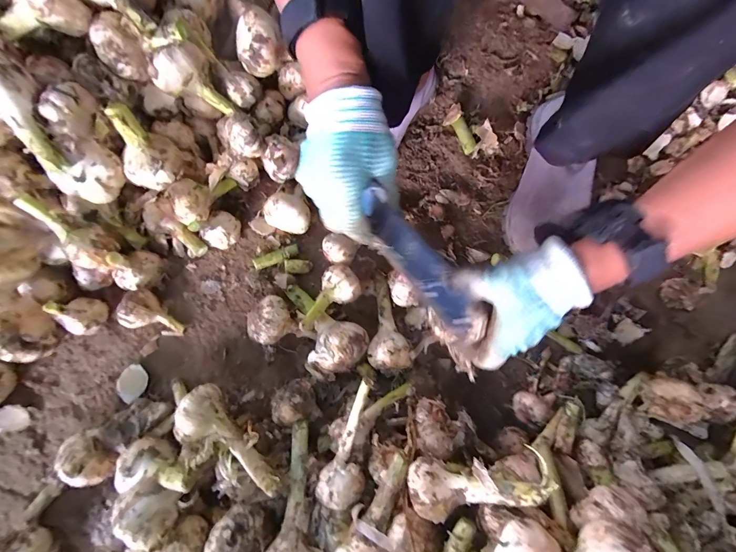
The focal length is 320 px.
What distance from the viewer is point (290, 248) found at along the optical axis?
41.2 cm

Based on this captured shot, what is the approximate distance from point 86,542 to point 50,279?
302mm

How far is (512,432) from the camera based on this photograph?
1.180 feet

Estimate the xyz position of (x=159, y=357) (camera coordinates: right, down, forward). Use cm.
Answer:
(-26.1, 10.2, 39.8)

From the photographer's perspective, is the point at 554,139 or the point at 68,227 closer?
the point at 554,139

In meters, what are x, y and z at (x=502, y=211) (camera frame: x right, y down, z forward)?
(0.184, -0.089, 0.435)

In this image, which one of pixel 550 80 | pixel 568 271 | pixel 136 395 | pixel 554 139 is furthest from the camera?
pixel 550 80

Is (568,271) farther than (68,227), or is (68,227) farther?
(68,227)

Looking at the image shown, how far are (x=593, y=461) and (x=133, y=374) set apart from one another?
1.690 ft

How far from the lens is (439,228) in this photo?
43.5cm

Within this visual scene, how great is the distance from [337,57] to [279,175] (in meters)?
0.207

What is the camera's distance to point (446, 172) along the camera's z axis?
1.476 feet

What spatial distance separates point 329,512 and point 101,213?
0.408 metres

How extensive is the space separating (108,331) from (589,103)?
556mm

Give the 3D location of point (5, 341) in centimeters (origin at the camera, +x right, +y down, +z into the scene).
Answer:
(-38.3, 7.0, 33.7)

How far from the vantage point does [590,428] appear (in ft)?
1.197

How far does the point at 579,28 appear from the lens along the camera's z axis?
48.6 cm

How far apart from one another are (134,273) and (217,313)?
0.339 ft

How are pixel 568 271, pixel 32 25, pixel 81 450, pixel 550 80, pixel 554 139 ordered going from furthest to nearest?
pixel 550 80 → pixel 81 450 → pixel 32 25 → pixel 554 139 → pixel 568 271

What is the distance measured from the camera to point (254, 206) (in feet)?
1.425

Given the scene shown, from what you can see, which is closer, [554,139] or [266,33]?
[554,139]

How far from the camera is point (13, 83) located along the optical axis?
0.265 metres

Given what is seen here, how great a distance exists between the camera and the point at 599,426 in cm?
36.3
